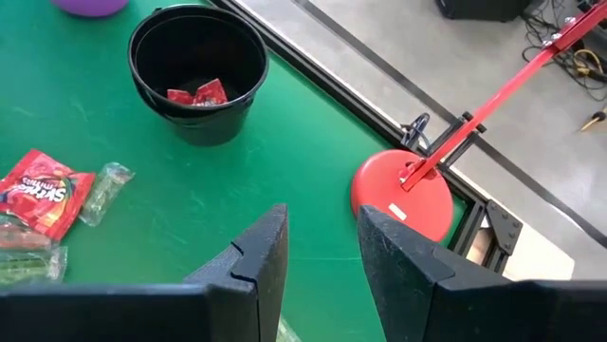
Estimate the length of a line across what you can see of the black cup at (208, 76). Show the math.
Physical size: about 14.5 cm
Edge pixels: (131, 39), (253, 98)
Size in the image = sqrt((253 - 131)^2 + (98 - 39)^2) = 136 px
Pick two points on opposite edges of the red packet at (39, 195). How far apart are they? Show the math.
Physical size: about 7.4 cm
Edge pixels: (26, 223), (56, 162)
Size in the image = sqrt((56 - 26)^2 + (223 - 162)^2) = 68 px
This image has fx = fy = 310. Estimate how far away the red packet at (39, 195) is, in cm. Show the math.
Depth = focal length * physical size / size in the image = 310 * 7.4 / 68 = 33.7 cm
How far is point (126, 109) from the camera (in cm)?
41.1
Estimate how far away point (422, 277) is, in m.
0.063
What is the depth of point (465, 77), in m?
1.898
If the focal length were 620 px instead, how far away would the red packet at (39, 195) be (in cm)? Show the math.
Depth = focal length * physical size / size in the image = 620 * 7.4 / 68 = 67.5 cm
